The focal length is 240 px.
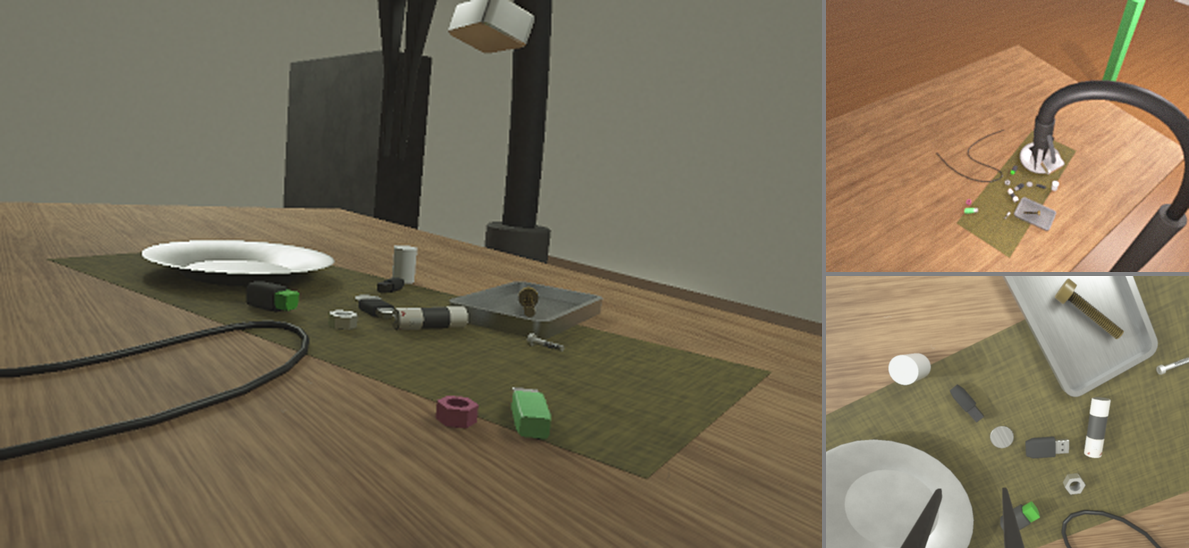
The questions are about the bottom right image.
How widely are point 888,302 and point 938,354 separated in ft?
0.167

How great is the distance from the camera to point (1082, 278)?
0.177 metres

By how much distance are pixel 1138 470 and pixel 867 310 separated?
26.7cm

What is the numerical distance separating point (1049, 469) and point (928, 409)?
0.395 ft

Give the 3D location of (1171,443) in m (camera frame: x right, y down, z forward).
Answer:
(0.148, 0.029, 0.218)

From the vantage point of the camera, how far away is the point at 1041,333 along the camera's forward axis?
0.584 feet

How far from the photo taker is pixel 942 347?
19.1 cm

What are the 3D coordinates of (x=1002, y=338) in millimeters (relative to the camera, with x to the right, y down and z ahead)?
(-4, -57, 190)

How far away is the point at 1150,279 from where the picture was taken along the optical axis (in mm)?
181

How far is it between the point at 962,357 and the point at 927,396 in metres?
0.044

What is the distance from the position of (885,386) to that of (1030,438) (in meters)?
0.129

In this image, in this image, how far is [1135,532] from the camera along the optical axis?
24.6 cm

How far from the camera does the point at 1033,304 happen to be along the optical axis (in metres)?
0.181

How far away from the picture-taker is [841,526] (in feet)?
0.745

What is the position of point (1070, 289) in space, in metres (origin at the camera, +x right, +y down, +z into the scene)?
(0.043, -0.083, 0.165)

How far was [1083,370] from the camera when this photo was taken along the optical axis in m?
0.195

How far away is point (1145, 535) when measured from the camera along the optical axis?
24.1 cm
